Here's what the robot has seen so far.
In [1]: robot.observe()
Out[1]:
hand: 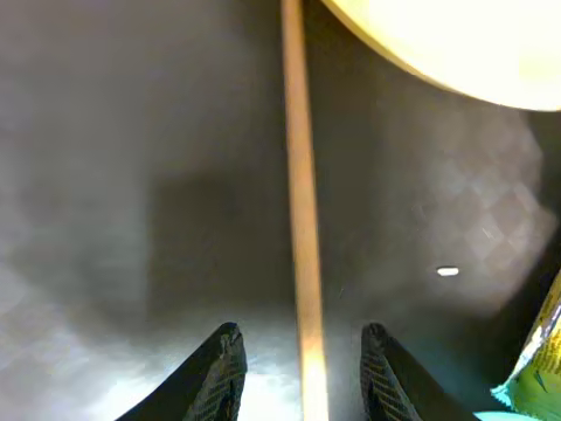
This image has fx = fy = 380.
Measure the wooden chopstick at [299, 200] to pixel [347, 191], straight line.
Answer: 0.6 in.
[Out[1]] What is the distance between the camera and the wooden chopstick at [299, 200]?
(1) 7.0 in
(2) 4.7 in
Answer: 2
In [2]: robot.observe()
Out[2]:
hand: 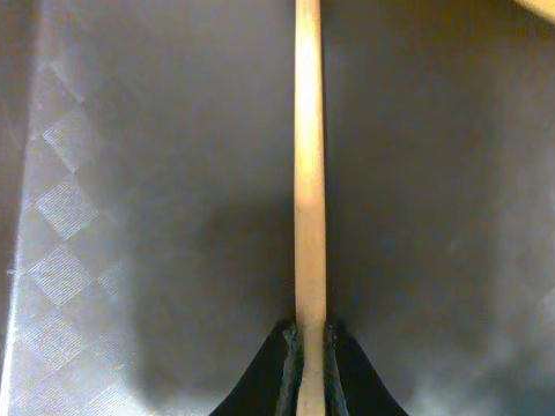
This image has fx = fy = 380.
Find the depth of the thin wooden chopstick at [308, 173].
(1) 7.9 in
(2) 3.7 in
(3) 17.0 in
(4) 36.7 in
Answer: 2
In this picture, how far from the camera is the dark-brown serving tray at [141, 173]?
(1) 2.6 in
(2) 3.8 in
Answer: 2
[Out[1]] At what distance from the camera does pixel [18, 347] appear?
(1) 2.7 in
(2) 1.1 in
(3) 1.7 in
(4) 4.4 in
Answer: 4
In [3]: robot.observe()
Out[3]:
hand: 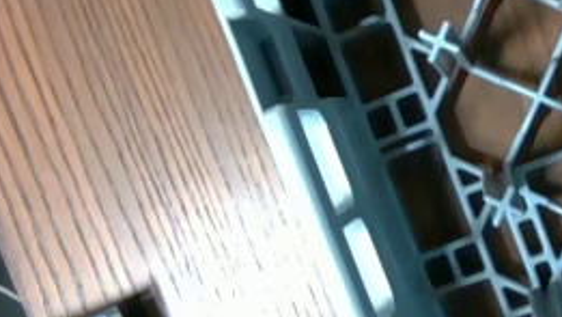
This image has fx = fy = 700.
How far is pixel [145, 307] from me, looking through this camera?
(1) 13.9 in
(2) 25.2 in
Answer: 1
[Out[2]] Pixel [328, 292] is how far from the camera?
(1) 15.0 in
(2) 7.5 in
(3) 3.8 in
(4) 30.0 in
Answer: 3
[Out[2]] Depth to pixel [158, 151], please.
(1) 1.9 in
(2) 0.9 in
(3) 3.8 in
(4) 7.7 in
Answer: 3
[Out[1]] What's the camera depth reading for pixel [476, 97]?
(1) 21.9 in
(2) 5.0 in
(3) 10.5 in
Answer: 2
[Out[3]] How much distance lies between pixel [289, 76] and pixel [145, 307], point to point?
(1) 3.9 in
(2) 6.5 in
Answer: 2
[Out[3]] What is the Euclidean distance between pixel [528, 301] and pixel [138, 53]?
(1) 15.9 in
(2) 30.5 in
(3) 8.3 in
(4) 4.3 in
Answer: 3
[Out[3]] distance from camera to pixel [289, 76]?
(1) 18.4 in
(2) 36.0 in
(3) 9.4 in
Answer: 3
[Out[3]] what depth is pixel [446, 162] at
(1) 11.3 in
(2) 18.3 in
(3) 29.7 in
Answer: 1
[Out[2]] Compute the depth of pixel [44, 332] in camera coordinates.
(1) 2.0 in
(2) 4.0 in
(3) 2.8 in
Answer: 2
